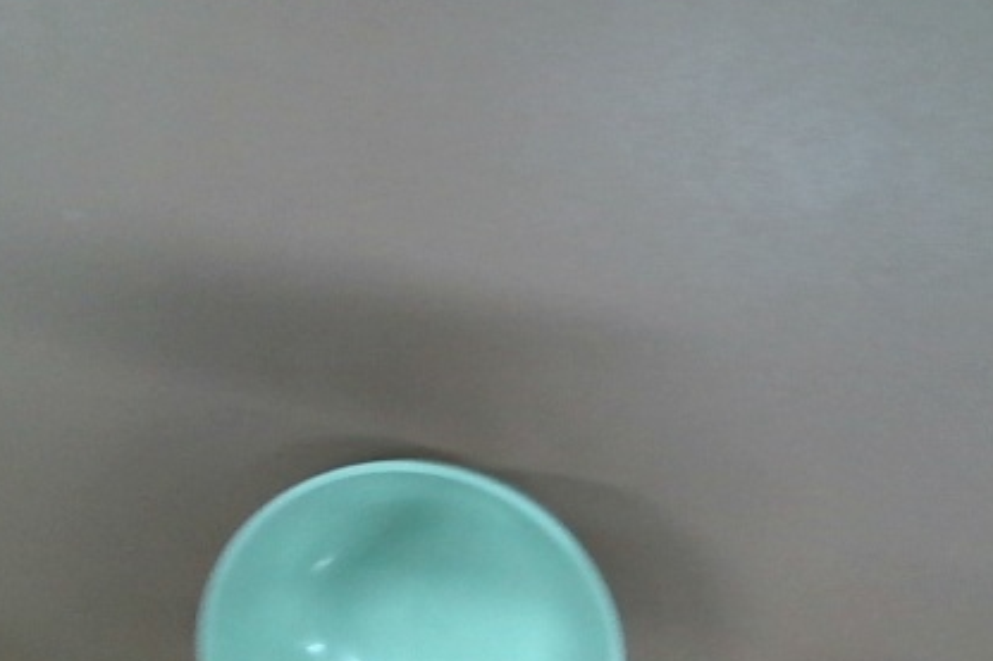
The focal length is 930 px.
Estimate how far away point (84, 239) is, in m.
0.321
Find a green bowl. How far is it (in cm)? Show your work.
Position in the image: (409, 647)
Opposite edges: (199, 658), (624, 658)
Size in the image = 624 - 199 = 425 px
Physical size ≈ 14.3 cm
Distance = focal length × physical size / size in the image = 930 × 14.3 / 425 = 31.3 cm
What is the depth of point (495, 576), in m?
0.331
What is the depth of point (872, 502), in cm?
32.2
